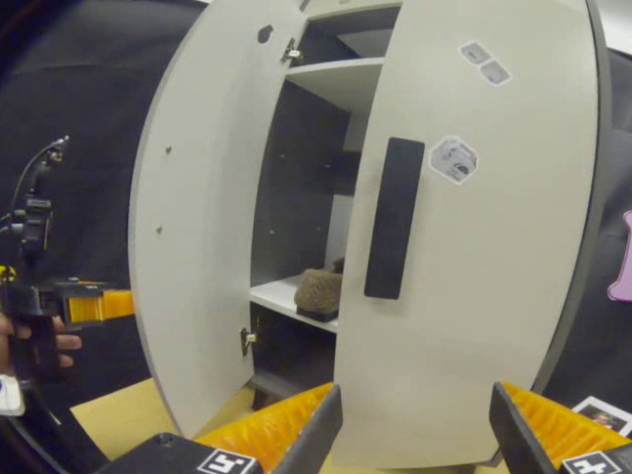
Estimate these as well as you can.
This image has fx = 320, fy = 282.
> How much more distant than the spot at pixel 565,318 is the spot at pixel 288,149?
35.3 cm
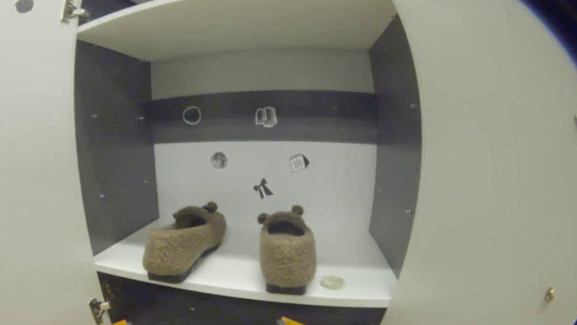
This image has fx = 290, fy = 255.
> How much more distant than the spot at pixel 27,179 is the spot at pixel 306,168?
37.3 cm
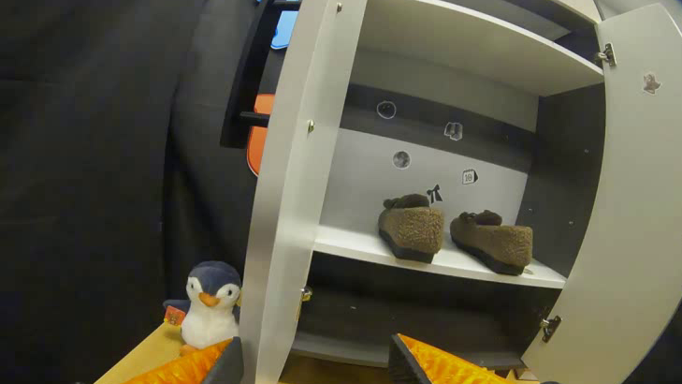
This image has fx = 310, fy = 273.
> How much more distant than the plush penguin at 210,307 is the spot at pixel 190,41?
34.9 cm
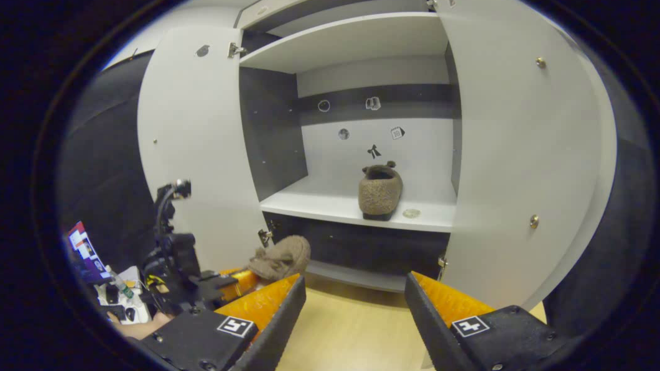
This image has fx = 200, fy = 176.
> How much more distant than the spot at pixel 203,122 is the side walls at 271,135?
22.3 cm
